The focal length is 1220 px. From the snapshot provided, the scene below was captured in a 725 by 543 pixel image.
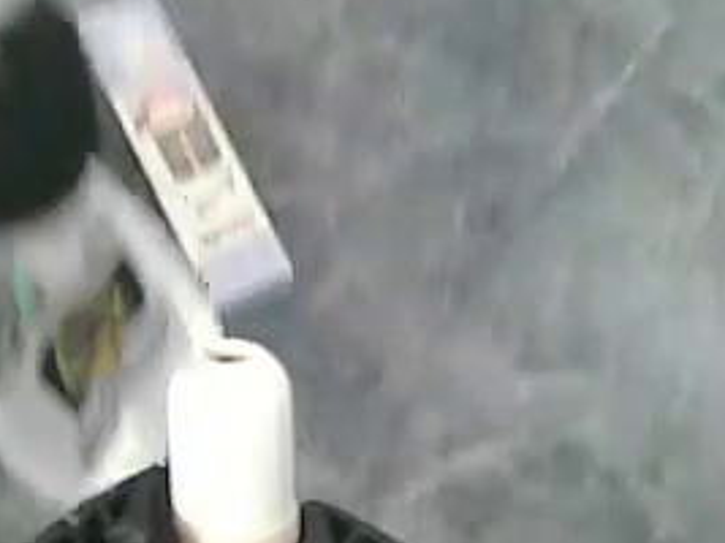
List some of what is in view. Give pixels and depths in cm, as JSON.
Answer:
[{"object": "pale stick", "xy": [234, 411], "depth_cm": 11.6}]

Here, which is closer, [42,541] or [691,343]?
[42,541]

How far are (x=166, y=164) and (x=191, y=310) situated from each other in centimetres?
3.0

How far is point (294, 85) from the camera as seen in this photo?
249 mm

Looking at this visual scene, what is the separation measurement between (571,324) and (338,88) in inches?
2.62

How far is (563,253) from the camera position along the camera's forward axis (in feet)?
0.79

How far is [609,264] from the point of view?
0.785 ft

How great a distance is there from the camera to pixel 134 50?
24.3cm

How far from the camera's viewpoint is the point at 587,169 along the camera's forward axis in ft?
0.80

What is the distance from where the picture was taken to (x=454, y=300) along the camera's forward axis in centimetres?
23.6

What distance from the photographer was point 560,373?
0.23m

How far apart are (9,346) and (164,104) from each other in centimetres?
5.5

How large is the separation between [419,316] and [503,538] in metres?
0.04

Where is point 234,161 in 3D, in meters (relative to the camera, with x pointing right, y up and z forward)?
(-0.024, 0.021, 0.232)

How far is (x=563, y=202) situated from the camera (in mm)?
243

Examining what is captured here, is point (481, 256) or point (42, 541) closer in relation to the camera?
point (42, 541)

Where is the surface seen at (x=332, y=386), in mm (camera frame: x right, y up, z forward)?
(-6, -22, 232)
